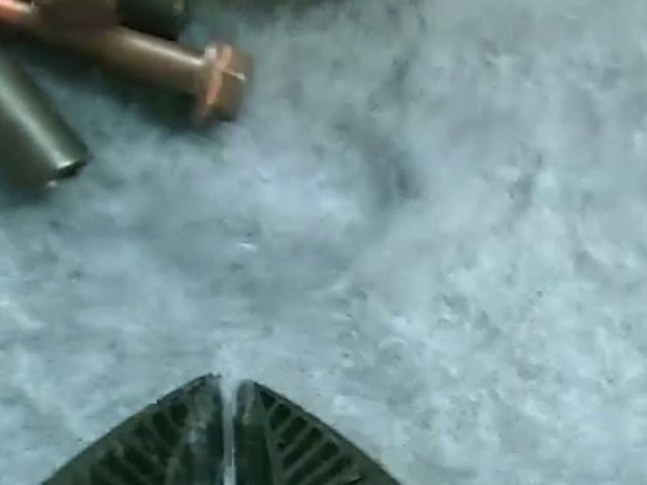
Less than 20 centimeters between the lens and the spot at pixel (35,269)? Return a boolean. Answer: True
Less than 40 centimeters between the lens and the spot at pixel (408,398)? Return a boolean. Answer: True
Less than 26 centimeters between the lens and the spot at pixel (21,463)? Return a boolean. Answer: True
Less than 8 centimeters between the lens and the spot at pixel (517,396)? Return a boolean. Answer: False
